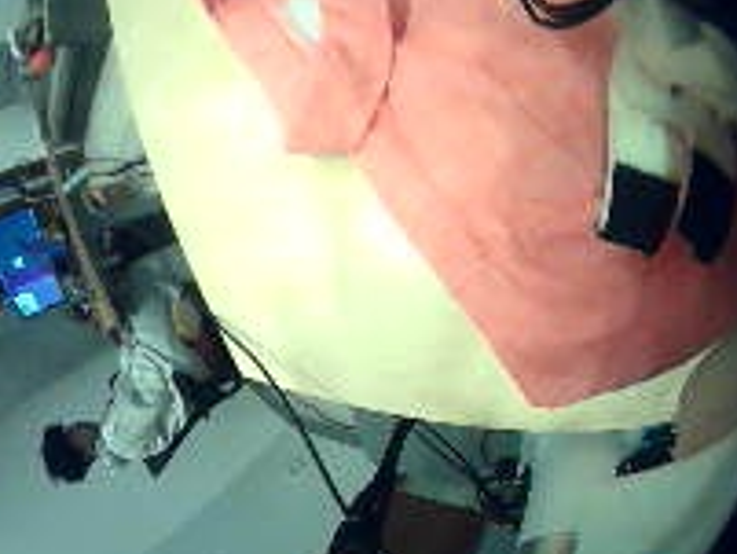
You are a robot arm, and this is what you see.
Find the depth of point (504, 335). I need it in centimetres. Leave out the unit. 15.6
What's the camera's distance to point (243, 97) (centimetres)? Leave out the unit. 17.7
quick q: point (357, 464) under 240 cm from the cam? Yes.
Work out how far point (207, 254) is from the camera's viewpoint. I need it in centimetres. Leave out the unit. 28.8
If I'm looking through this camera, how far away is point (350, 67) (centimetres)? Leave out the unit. 12.7
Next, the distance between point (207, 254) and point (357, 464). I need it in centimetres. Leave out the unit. 165.4
